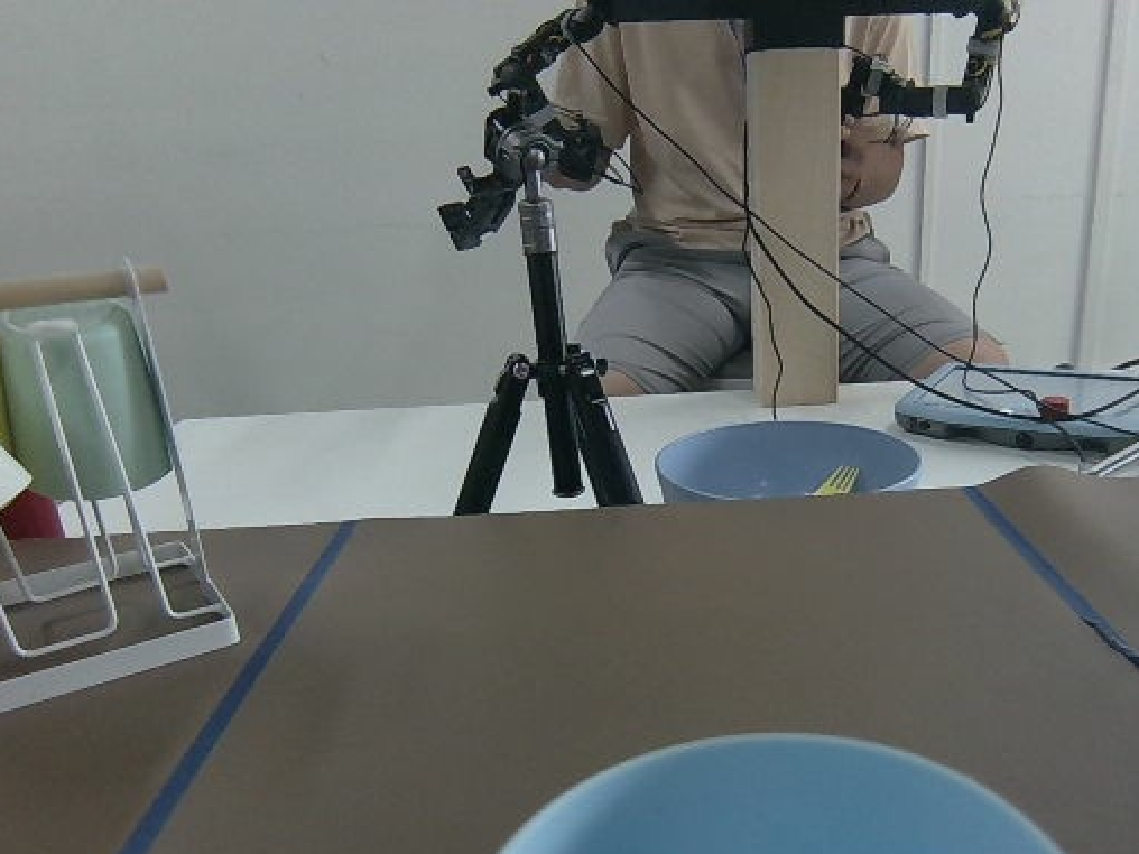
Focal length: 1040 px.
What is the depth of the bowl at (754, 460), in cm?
78.0
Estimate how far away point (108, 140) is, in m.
2.204
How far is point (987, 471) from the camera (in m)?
1.005
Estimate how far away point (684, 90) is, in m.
1.553
